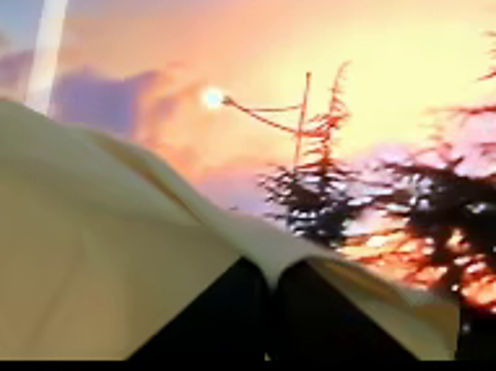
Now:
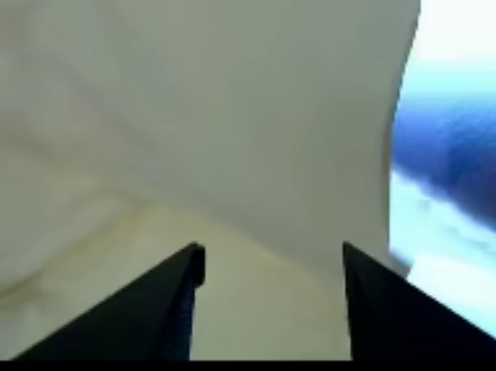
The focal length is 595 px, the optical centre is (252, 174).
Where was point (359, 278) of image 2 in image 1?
on the gripper
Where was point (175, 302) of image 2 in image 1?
on the gripper
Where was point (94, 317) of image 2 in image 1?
on the gripper
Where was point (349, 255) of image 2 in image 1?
on the gripper
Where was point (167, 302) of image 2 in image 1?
on the gripper
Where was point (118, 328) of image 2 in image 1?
on the gripper
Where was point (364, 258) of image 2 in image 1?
on the gripper
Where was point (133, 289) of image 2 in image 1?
on the gripper
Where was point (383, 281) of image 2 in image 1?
on the gripper
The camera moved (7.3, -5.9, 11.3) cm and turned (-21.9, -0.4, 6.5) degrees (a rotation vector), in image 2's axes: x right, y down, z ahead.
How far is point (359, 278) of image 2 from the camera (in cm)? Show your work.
In image 1: it moves with the camera, so can't triangulate
Depth by eye ~ 14.2 cm
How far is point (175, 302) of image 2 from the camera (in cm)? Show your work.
In image 1: it moves with the camera, so can't triangulate
Depth by eye ~ 13.3 cm
